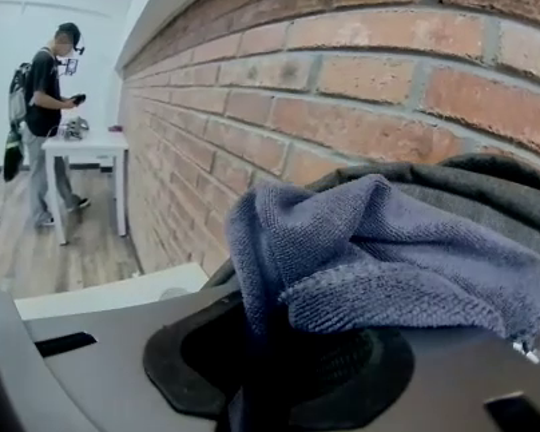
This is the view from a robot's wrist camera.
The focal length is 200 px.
the spot at pixel <137, 19> observed depth:
47.6 cm
the spot at pixel <169, 126> observed depth:
56.5 cm
the spot at pixel <424, 149> observed depth:
14.1 cm
the spot at pixel <358, 198> observed depth:
9.4 cm
the spot at pixel <120, 169> observed depth:
128.0 cm
the spot at pixel <318, 84> observed depth:
20.0 cm
